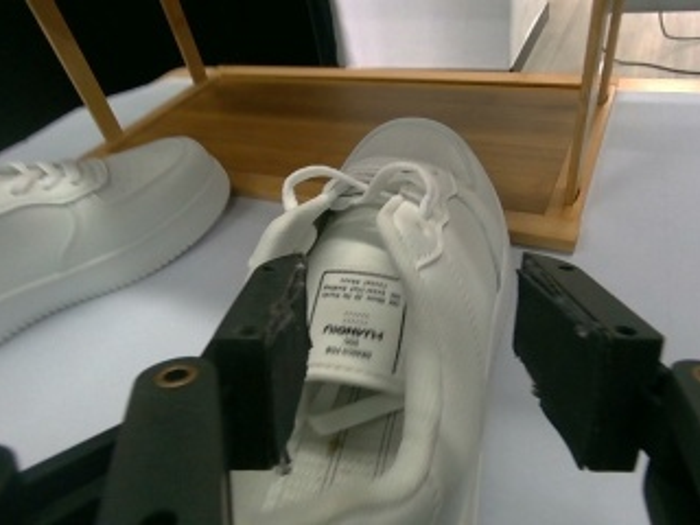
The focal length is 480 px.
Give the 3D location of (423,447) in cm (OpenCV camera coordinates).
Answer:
(1.9, 4.7, 12.0)

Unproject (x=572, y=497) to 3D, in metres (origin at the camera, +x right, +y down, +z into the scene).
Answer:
(0.087, 0.093, 0.182)

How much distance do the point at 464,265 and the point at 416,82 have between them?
34.4cm

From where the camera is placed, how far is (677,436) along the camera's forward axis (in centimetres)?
6.1

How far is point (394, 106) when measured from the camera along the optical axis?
0.442m

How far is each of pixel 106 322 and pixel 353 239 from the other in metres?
0.202

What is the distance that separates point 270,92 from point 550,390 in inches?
19.58

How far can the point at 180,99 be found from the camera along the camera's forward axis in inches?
21.78

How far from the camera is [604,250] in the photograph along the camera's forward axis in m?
0.267

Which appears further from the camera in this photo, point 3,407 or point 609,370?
point 3,407

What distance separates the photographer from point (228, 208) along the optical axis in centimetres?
37.6

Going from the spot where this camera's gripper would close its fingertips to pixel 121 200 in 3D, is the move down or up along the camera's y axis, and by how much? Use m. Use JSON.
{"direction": "up", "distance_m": 0.047}

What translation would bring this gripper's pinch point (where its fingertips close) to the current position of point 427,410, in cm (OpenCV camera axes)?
(0.7, 3.3, 1.3)

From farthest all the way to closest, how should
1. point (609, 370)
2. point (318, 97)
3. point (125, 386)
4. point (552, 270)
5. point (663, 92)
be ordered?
point (318, 97)
point (663, 92)
point (125, 386)
point (552, 270)
point (609, 370)

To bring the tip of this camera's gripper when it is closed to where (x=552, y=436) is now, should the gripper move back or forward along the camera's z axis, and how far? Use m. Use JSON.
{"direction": "forward", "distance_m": 0.089}

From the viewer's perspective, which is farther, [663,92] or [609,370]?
[663,92]

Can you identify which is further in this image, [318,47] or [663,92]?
[318,47]

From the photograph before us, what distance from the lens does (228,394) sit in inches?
2.94

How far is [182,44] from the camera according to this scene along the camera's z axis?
21.79 inches

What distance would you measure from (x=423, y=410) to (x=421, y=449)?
0.40 inches

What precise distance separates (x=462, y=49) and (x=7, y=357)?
6.096 ft

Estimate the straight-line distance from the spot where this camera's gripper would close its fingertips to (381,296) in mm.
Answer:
66

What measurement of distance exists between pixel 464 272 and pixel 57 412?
0.233m

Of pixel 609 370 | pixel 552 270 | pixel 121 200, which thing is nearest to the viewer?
pixel 609 370

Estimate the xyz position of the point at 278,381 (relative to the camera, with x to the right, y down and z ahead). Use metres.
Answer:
(-0.011, 0.019, 0.078)

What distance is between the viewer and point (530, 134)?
36.2cm

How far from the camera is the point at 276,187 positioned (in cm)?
37.2
